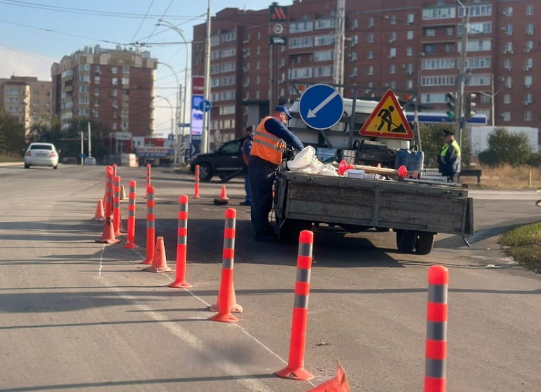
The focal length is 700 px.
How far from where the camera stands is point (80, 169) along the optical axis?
43.2 m

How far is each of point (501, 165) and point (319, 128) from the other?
1582 inches

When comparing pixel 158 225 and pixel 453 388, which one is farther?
pixel 158 225

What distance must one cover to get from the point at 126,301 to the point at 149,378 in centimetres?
218

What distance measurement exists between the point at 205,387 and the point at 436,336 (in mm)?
1730

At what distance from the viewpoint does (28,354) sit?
511 centimetres

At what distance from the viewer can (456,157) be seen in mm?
14570

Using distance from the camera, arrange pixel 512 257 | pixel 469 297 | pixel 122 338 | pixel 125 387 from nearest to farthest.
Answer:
pixel 125 387 < pixel 122 338 < pixel 469 297 < pixel 512 257

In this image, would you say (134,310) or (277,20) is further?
(277,20)

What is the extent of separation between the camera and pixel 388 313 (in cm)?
699

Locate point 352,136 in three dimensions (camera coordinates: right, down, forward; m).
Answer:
(1.43, -1.03, 12.30)

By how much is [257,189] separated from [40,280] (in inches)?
152

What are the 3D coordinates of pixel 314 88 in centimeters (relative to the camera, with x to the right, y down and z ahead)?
(73, -178, 1162)

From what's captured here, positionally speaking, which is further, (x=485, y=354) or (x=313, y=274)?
(x=313, y=274)

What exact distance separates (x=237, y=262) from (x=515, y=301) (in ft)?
11.5

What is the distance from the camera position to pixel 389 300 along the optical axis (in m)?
7.56

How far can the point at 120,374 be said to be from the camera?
15.7 feet

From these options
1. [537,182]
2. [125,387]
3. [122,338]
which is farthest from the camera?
[537,182]

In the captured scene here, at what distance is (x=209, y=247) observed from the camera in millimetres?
10445

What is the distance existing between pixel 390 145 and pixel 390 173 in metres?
2.47

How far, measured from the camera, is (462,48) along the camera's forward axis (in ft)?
102

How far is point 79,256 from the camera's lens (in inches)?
364

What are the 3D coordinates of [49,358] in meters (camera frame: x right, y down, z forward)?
(-1.59, 1.16, 5.05)
